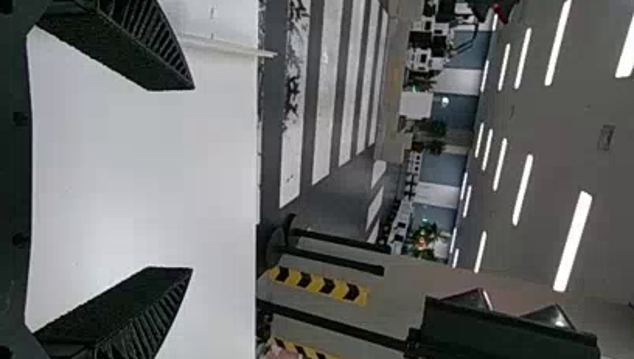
**Calculate the distance from the surface at (547, 170) to the surface at (13, 261). Report lengths in cm. Roughly is fine. Number only.**
582

**Find the depth of the surface at (484, 106). Report lengths in cm. Roughly is fine. Number only.**
1207

**Need depth of the surface at (3, 89) from the camera. Report lengths in cm. Roughly is fine. Number only.**
12

**Which object, the surface at (373, 114) or the surface at (13, 261), has more distance to the camera?**
surface at (373, 114)

**Tell me how far into the scene the surface at (139, 140) sits, measured from the camera. Report lengths in cm. Roughly is fine. Number only.**
41

